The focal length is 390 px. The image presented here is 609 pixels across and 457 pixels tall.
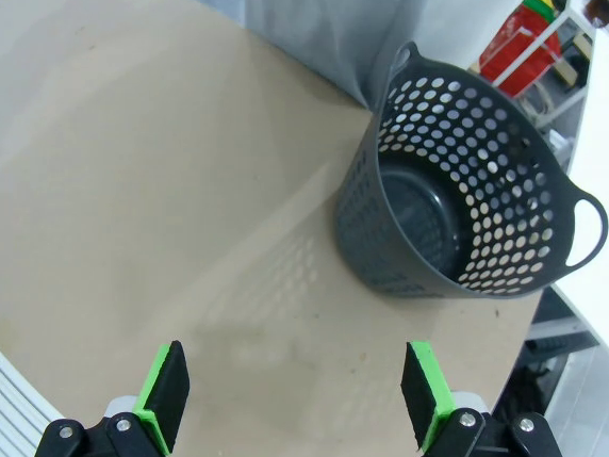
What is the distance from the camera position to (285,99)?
0.549 meters

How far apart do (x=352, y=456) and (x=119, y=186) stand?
17.91 inches

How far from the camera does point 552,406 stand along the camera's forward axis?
1387mm

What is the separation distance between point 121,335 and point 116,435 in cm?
37.5

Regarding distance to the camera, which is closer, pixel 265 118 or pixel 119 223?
pixel 119 223

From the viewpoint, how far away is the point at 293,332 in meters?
0.455

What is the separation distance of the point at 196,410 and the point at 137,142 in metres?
0.351

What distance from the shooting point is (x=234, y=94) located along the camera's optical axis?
53.3 cm

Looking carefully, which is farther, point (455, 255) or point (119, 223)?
point (455, 255)

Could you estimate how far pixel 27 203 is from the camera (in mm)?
420

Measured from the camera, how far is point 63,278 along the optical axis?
40.7 centimetres

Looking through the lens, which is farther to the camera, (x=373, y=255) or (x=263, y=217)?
(x=263, y=217)

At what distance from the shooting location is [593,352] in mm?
1399

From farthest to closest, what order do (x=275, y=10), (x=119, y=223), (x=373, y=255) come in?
(x=275, y=10) → (x=119, y=223) → (x=373, y=255)

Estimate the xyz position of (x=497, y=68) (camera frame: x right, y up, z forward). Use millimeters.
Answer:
(1068, 896, 1834)

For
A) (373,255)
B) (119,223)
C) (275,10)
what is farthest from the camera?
(275,10)

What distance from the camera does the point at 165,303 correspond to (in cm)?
43.0

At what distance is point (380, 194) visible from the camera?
30.8cm

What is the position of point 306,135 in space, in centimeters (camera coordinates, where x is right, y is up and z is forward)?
(0.2, 13.2, 53.8)

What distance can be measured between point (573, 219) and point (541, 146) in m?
0.093

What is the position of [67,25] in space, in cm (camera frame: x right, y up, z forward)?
(-40.4, 35.4, 50.9)

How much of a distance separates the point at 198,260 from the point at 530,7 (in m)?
2.082

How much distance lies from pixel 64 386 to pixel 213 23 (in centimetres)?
57.5
